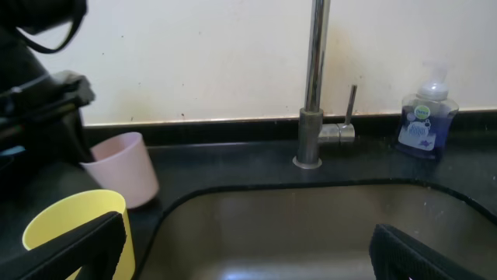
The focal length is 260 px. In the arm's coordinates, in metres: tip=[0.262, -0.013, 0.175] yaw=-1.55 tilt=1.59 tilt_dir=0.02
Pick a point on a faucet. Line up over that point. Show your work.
Faucet: at (314, 85)
Where the gripper would land: below the image
Gap right in the image ~ 0.089 m
Gap up in the image ~ 0.285 m
Image right, in the arm's axes = (cos(yaw), sin(yaw)) = (cos(-1.55), sin(-1.55)) = (0.021, -1.000)
Image up, in the arm's axes = (-sin(yaw), cos(yaw)) = (1.000, 0.021)
Move = gap right * image right + gap up * image up = 0.089 * (0.021, -1.000) + 0.285 * (1.000, 0.021) = (0.287, -0.083) m
Target = tip + move = (0.262, -0.013) + (0.287, -0.083) = (0.549, -0.096) m
Distance to move = sqrt(0.287**2 + (-0.083)**2) = 0.299 m
Lined up to begin with (within 0.02 m)? 0.299 >= 0.02, so no
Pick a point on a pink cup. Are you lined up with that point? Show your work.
Pink cup: at (121, 169)
Where the gripper would land: below the image
Gap right in the image ~ -0.154 m
Gap up in the image ~ 0.171 m
Image right, in the arm's axes = (cos(yaw), sin(yaw)) = (cos(-1.55), sin(-1.55)) = (0.021, -1.000)
Image up, in the arm's axes = (-sin(yaw), cos(yaw)) = (1.000, 0.021)
Move = gap right * image right + gap up * image up = -0.154 * (0.021, -1.000) + 0.171 * (1.000, 0.021) = (0.168, 0.158) m
Target = tip + move = (0.262, -0.013) + (0.168, 0.158) = (0.430, 0.145) m
Distance to move = sqrt(0.168**2 + 0.158**2) = 0.231 m
Lined up (within 0.02 m)? 0.231 >= 0.02, so no
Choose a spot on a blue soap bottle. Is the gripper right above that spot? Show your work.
Blue soap bottle: at (425, 121)
Where the gripper would land: below the image
Gap right in the image ~ 0.270 m
Gap up in the image ~ 0.299 m
Image right, in the arm's axes = (cos(yaw), sin(yaw)) = (cos(-1.55), sin(-1.55)) = (0.021, -1.000)
Image up, in the arm's axes = (-sin(yaw), cos(yaw)) = (1.000, 0.021)
Move = gap right * image right + gap up * image up = 0.270 * (0.021, -1.000) + 0.299 * (1.000, 0.021) = (0.305, -0.264) m
Target = tip + move = (0.262, -0.013) + (0.305, -0.264) = (0.567, -0.277) m
Distance to move = sqrt(0.305**2 + (-0.264)**2) = 0.403 m
Lined up (within 0.02 m)? 0.403 >= 0.02, so no
